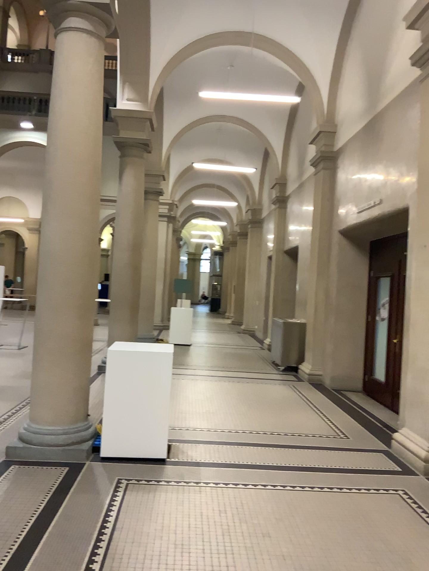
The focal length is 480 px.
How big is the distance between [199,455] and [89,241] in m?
2.28

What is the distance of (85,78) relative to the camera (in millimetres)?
4398

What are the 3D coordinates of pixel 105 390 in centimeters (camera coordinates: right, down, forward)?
(-99, 102, 437)

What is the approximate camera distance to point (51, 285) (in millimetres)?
4324

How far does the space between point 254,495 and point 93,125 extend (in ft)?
11.5

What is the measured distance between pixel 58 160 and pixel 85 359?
1880 mm

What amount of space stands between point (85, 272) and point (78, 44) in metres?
2.09

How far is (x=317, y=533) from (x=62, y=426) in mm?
2437

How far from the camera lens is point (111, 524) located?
3.16m

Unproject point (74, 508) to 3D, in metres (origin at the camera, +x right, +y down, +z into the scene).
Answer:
(-0.98, 1.60, 3.33)

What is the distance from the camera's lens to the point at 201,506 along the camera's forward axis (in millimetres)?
3477

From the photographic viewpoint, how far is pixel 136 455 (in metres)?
4.32

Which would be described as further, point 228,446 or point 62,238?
point 228,446

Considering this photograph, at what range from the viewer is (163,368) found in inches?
172

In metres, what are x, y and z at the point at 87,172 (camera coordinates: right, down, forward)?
(-1.18, -1.01, 4.45)

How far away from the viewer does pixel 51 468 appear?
4027 mm

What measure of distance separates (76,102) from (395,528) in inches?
172

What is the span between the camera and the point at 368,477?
423cm

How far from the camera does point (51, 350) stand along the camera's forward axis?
4.30 metres
